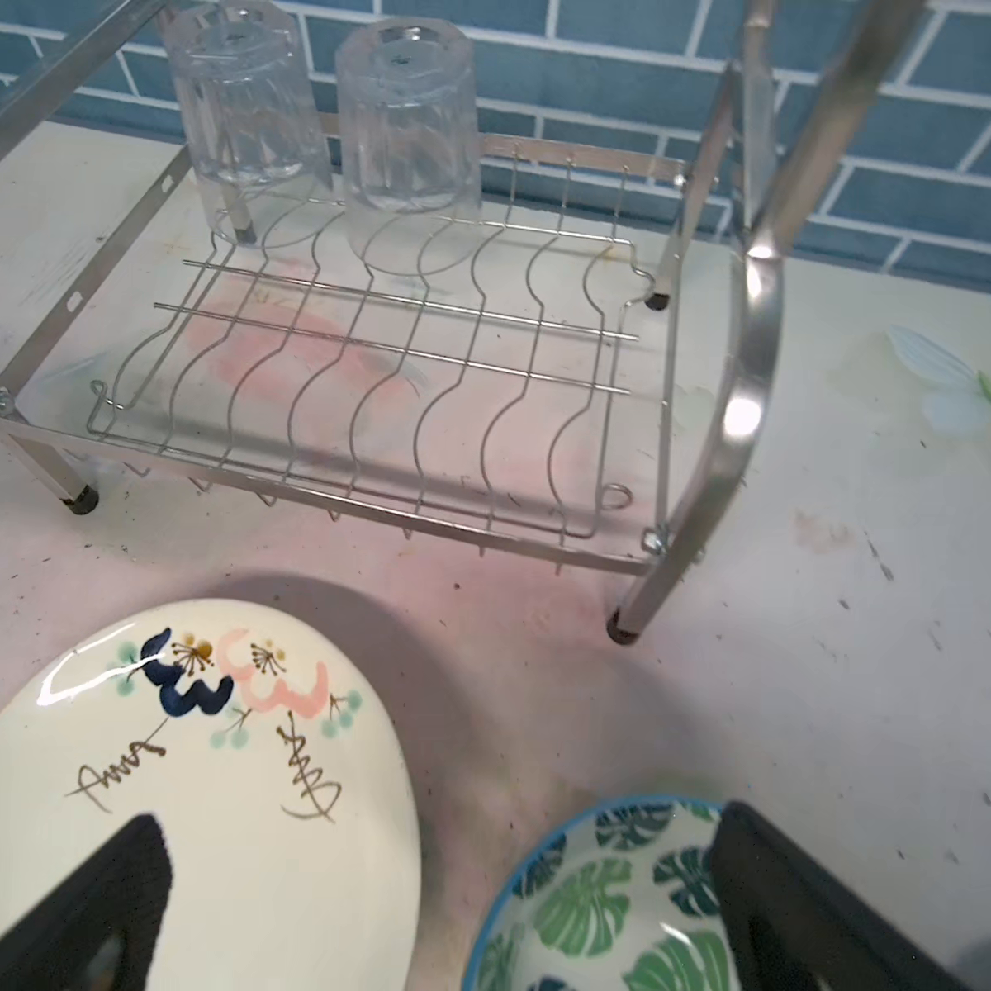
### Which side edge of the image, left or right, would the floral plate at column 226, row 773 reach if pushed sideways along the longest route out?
Right.

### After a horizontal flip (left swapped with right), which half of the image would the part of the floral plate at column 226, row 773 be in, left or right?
Right.

